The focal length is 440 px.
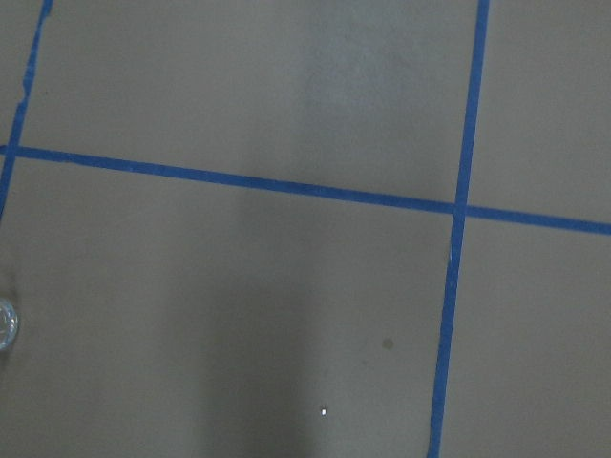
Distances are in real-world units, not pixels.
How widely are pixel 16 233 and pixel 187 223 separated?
153 millimetres

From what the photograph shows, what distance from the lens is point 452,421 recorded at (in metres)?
0.357

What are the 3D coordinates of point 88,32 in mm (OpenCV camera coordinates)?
(-202, -181, 408)

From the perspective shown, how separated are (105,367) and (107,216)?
130 mm

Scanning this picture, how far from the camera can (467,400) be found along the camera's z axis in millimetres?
359

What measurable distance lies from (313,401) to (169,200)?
21.0 cm

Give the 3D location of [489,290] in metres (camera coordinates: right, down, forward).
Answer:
(0.152, 0.053, 0.368)

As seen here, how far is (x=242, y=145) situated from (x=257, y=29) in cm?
11.0

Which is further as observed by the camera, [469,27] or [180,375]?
[469,27]

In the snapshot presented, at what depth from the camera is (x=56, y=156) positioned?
39.5 cm

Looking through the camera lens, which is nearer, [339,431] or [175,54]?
[339,431]

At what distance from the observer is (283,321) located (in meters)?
0.371

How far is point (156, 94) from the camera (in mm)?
398

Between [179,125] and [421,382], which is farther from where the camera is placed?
[179,125]

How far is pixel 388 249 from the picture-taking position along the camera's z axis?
0.375 m

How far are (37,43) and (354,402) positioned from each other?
0.430m

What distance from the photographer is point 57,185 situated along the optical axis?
0.392 meters

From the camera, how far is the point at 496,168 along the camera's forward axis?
1.242 ft

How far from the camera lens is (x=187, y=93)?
1.304 feet

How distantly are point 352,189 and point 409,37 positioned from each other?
5.80 inches

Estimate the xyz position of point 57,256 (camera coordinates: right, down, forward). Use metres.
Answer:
(-0.217, 0.025, 0.385)
